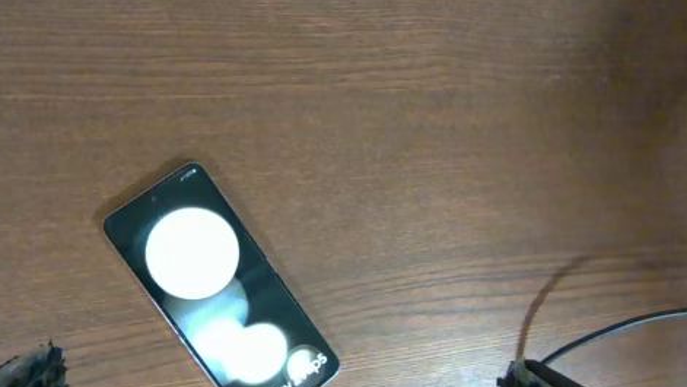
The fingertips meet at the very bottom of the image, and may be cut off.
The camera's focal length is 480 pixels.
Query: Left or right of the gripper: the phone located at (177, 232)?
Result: Looks like left.
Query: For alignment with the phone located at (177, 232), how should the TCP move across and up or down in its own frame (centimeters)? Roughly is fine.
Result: Shift 7 centimeters left and 7 centimeters down.
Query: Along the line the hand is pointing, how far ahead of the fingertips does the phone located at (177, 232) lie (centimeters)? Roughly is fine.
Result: I'd say 18 centimeters.
